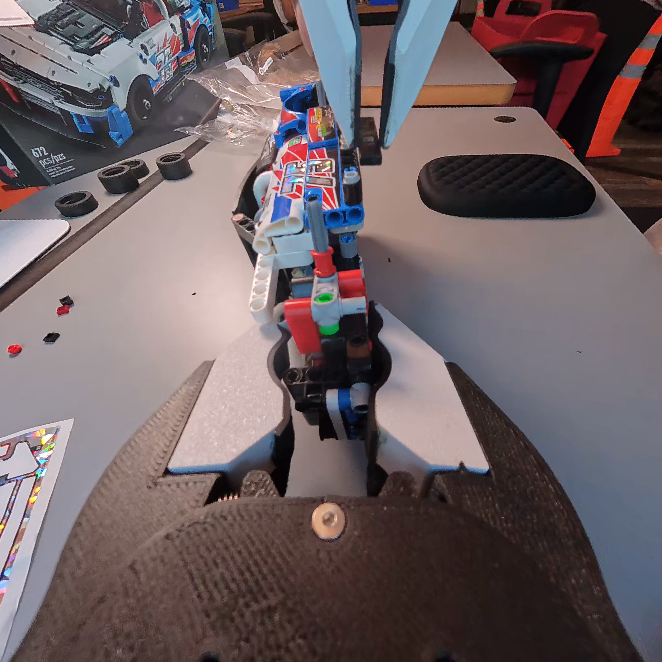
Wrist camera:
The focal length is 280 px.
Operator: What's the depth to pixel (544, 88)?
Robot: Maybe 77.1 cm.
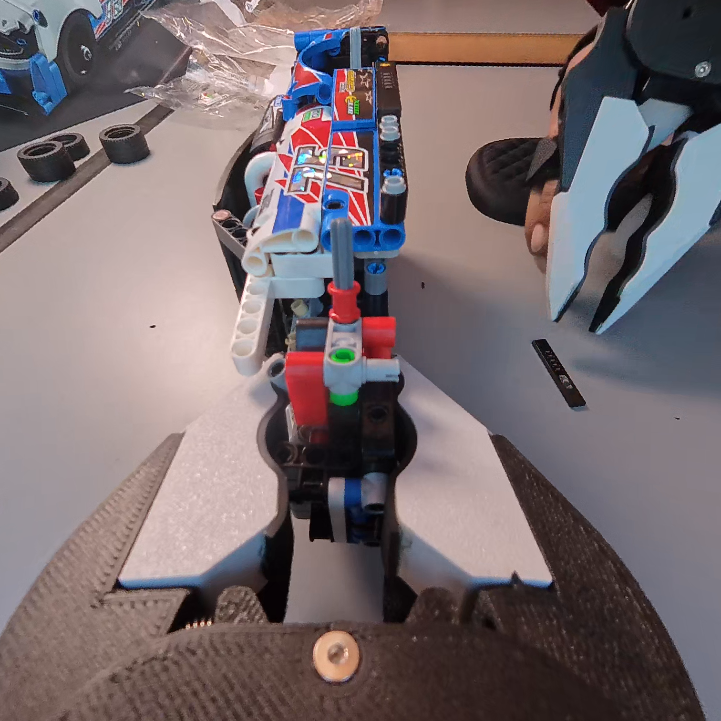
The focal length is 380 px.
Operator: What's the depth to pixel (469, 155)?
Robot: Maybe 41.3 cm.
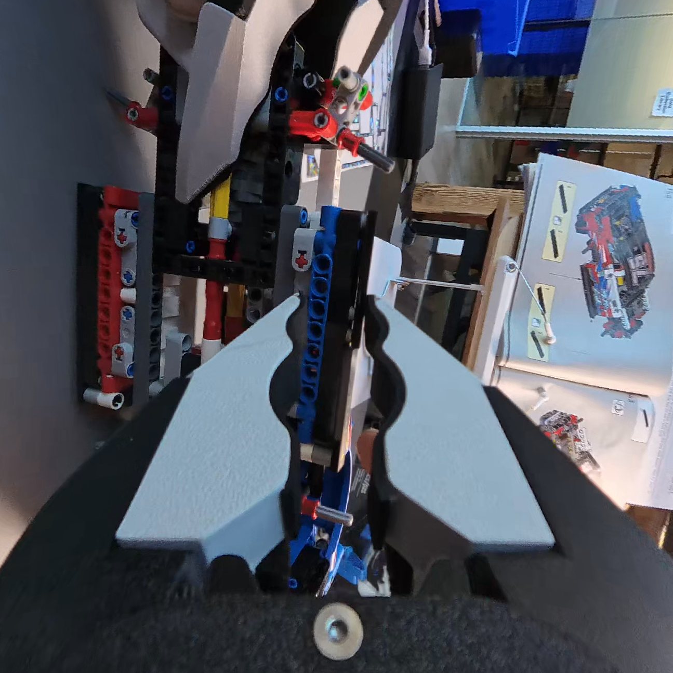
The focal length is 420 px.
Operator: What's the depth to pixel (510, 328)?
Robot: Maybe 46.4 cm.
